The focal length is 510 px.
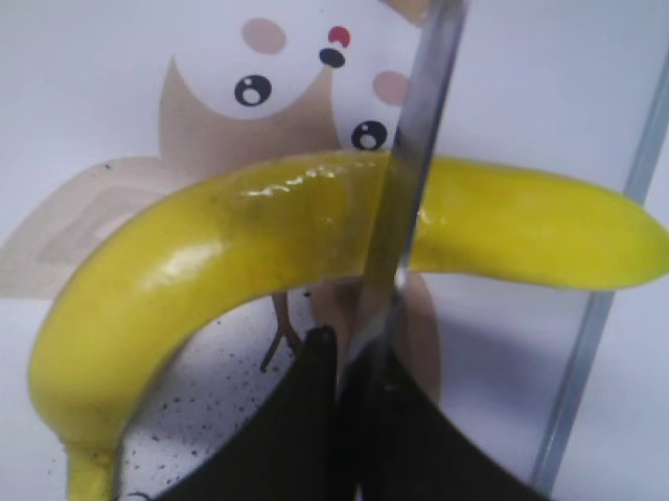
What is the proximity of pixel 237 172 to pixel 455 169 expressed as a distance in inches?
2.18

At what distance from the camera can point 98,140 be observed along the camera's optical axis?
148 mm

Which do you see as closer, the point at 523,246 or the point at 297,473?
the point at 297,473

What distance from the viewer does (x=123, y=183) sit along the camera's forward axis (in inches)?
5.88

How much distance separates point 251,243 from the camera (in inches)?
4.81

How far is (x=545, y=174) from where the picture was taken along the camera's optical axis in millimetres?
138

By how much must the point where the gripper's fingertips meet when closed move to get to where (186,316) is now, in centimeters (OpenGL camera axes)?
(-3.9, 1.3, -0.4)

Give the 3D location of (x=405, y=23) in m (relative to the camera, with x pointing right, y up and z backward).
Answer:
(0.021, 0.065, -0.160)

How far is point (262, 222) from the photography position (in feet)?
0.402

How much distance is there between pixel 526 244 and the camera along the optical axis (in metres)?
0.135

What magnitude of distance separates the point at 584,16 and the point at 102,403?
184mm

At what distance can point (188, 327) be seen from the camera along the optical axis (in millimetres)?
125

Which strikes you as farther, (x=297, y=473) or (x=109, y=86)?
(x=109, y=86)

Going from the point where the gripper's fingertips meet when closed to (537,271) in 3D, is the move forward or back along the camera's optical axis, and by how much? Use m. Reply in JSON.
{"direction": "forward", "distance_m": 0.019}

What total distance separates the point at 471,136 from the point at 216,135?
7.9 cm

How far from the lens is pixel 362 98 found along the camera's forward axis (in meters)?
0.158

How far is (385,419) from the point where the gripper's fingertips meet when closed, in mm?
40

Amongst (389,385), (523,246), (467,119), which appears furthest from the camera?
(467,119)

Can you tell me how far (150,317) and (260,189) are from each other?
4.0cm

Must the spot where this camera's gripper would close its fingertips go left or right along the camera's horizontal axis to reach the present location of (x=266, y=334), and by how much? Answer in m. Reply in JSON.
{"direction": "left", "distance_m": 0.024}

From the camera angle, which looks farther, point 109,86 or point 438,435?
point 109,86

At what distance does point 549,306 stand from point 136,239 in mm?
127

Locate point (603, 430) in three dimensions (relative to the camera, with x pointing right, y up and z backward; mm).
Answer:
(91, -67, -177)

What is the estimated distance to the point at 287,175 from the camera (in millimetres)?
125

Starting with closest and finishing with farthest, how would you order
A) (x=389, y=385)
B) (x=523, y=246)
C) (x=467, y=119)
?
(x=389, y=385) → (x=523, y=246) → (x=467, y=119)

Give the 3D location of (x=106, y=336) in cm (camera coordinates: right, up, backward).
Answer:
(-5.4, -2.4, -12.1)
